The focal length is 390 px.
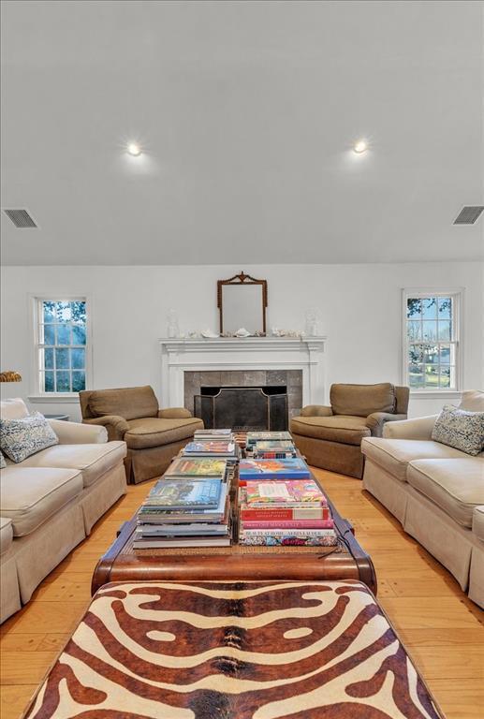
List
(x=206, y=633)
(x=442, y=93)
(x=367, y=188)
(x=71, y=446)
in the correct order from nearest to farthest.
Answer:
(x=206, y=633) < (x=71, y=446) < (x=442, y=93) < (x=367, y=188)

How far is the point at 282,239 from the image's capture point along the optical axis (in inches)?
188

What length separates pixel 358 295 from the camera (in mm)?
5172

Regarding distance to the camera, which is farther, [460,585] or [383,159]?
[383,159]

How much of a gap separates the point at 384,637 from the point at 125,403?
11.3 feet

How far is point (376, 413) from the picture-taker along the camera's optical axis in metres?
3.69

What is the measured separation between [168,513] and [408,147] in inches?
159

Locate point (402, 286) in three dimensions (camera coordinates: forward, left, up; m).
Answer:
(5.17, -2.14, 0.98)

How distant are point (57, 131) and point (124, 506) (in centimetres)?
340

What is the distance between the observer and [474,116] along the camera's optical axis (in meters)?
3.53

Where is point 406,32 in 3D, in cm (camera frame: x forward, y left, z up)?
(294, -125, 249)

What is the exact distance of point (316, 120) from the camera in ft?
11.6

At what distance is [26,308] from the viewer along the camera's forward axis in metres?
5.19

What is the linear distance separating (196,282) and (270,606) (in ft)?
15.0

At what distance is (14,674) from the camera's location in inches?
52.5

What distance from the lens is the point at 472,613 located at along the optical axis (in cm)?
164

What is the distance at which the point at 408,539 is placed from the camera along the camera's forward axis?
2.29 m

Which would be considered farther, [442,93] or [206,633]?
[442,93]

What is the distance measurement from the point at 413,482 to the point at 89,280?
458cm

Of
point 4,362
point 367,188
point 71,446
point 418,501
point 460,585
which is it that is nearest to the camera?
point 460,585

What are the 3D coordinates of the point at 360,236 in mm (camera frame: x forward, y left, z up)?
(4723, -1451, 1502)

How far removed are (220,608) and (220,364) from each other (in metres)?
4.08

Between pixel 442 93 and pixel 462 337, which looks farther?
pixel 462 337
